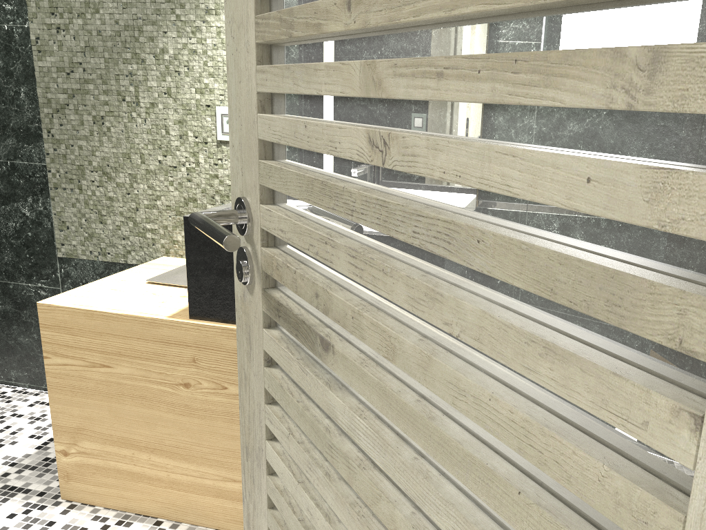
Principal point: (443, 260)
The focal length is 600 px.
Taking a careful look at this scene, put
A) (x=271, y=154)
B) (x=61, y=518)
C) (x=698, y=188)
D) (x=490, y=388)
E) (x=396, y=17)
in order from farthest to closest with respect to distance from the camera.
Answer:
(x=61, y=518), (x=271, y=154), (x=396, y=17), (x=490, y=388), (x=698, y=188)

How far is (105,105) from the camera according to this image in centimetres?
243

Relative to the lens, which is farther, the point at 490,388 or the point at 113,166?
the point at 113,166

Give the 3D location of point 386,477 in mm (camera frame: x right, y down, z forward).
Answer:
(-66, 252, 698)

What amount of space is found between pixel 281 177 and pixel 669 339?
604 mm

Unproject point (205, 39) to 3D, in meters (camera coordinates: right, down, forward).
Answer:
(-0.90, -0.83, 2.28)

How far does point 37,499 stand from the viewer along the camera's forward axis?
82.9 inches

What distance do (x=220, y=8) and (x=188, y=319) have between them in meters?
1.18

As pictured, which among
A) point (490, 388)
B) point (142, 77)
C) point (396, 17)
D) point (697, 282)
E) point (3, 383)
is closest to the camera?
point (697, 282)

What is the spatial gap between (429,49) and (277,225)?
40 cm

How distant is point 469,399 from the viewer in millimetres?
513

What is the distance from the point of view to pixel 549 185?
1.35 feet

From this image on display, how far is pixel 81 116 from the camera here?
2.46 metres

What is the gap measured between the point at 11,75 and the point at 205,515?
1944 millimetres

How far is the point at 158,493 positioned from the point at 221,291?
0.77 m

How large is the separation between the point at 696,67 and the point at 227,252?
65.3 inches

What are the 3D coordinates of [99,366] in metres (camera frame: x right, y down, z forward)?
(-1.11, 0.34, 1.94)

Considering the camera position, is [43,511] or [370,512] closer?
[370,512]

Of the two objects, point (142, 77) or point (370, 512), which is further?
point (142, 77)

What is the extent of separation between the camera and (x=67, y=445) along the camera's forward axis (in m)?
2.05

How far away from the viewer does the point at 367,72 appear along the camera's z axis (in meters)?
0.60

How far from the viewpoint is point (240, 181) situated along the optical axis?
0.96 meters

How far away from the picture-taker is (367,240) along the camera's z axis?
0.68 meters
